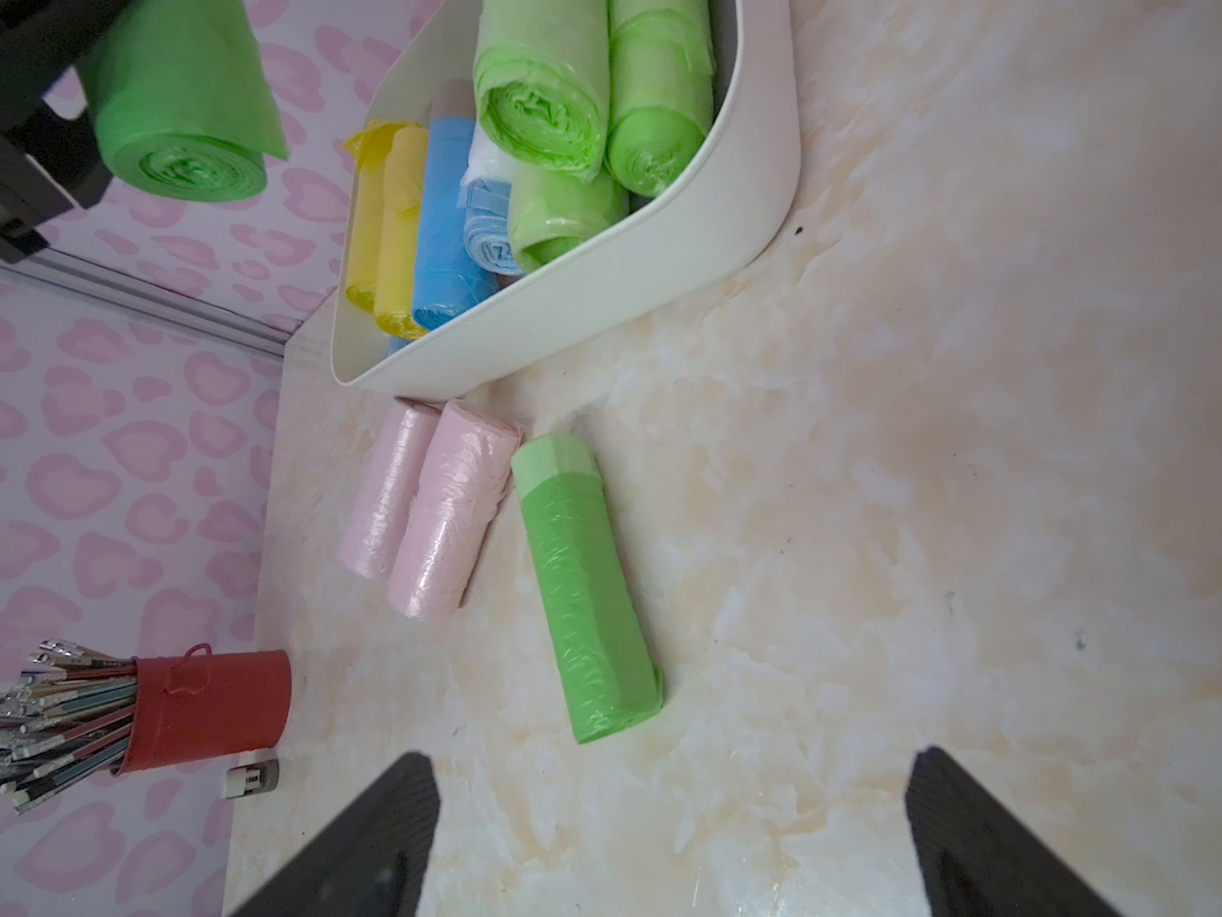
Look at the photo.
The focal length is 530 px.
What's the end-to-end length of the loose green roll? Tell me briefly. Along its longest axis, the loose green roll measures 147 millimeters.
What width must the gripper clear to close on the loose green roll? Tell me briefly. For the loose green roll, the width is 43 millimeters.
